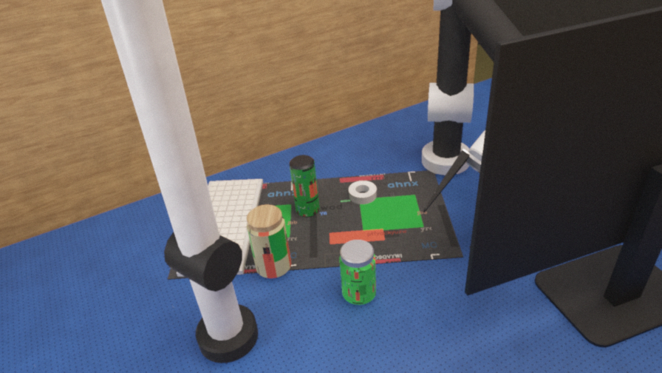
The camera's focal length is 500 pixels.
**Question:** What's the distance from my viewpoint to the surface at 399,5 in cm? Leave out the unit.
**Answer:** 148.6

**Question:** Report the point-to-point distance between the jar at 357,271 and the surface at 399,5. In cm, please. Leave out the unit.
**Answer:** 94.4

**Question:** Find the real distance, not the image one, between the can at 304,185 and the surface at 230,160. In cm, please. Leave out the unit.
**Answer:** 48.8

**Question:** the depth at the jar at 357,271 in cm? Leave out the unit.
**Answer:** 84.7

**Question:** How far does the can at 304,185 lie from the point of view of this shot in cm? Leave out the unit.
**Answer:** 105.0

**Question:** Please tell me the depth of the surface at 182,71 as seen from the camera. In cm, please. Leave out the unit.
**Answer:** 127.0

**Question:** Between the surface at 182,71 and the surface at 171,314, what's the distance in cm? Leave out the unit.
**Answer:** 63.7

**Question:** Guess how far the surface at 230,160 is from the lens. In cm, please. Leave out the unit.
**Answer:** 146.9

